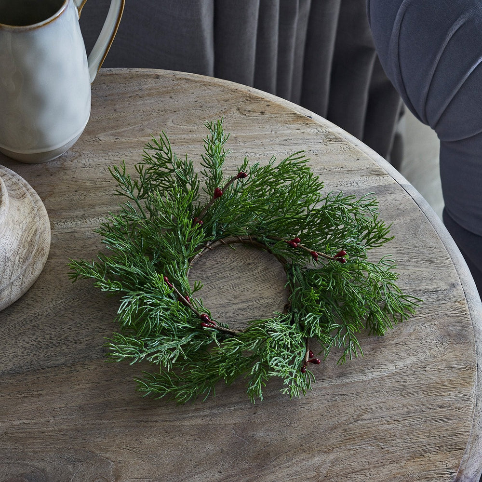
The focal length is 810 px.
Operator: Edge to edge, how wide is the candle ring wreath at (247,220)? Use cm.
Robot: roughly 29.0 centimeters
